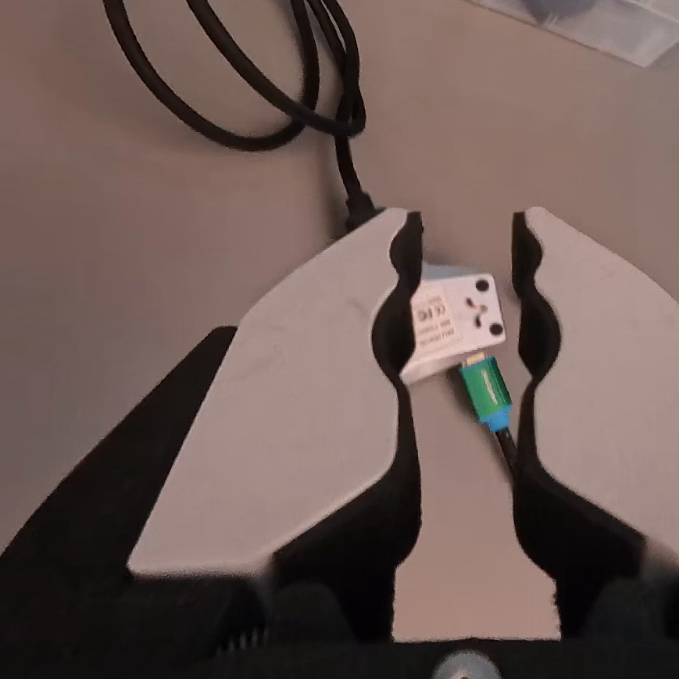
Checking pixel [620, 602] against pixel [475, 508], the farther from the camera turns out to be pixel [475, 508].
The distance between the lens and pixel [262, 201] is 315 mm.
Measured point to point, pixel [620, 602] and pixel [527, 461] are 19 mm apart.
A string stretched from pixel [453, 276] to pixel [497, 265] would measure 50 mm.
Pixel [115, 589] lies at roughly 72 mm from the camera.
